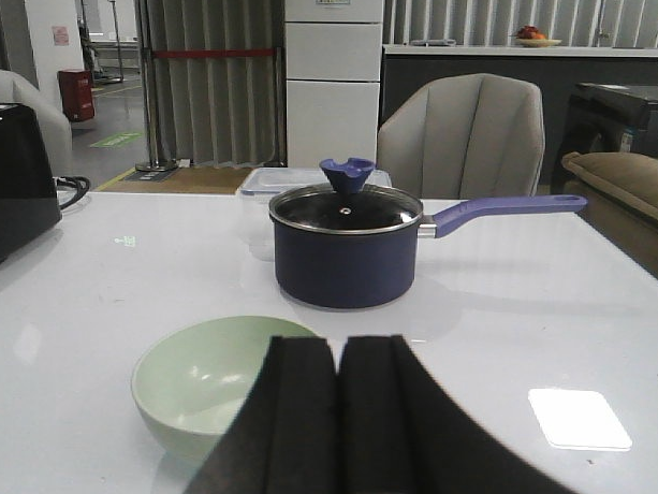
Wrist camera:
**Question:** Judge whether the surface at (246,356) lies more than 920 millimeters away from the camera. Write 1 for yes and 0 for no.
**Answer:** 0

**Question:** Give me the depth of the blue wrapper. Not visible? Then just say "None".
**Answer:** None

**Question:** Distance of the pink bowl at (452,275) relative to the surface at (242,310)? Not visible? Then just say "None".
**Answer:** None

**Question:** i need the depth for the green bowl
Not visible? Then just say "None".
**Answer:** Roughly 440 millimeters.

